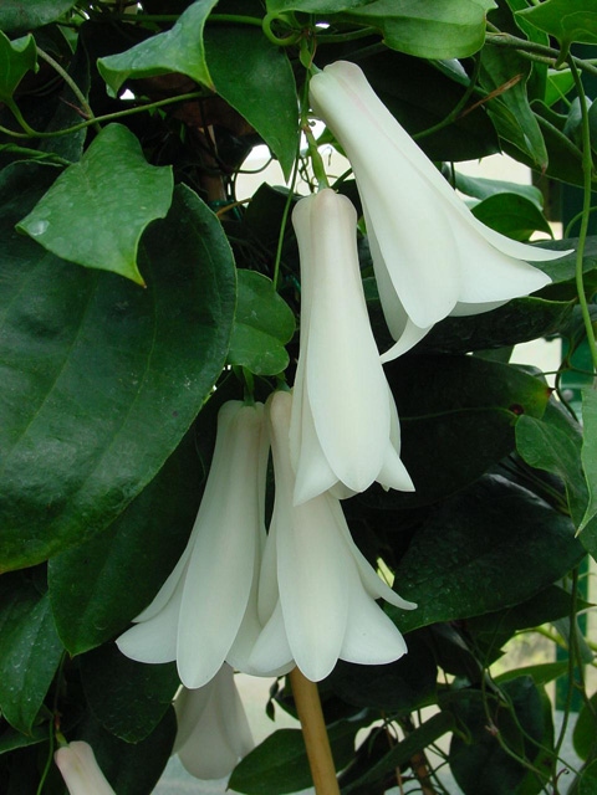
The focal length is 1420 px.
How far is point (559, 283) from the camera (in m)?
0.431
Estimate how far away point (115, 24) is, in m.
0.440
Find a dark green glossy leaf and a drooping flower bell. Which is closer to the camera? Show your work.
Dark green glossy leaf: pixel (126, 558), depth ≈ 40.8 cm
Drooping flower bell: pixel (340, 365), depth ≈ 35.5 cm
Comparison: 35.5 < 40.8
Closer: drooping flower bell
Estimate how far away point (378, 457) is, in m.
0.348
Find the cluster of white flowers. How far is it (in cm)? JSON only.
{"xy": [321, 435], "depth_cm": 35.1}
